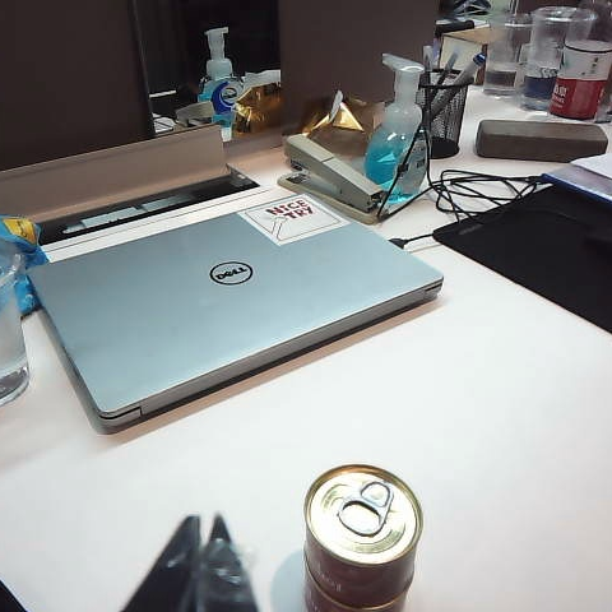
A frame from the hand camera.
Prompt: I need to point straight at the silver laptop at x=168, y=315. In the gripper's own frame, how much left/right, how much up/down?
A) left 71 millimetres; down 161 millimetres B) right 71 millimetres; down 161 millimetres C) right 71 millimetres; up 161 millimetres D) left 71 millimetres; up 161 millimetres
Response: A

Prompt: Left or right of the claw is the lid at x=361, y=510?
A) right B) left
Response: A

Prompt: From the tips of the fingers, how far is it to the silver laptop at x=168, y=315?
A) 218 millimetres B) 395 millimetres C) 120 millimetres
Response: B

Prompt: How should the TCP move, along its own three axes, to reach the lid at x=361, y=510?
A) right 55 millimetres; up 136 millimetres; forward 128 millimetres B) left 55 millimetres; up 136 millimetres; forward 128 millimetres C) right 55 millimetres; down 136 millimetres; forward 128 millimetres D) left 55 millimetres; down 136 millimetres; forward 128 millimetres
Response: C

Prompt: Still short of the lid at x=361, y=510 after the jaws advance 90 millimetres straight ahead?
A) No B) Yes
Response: B

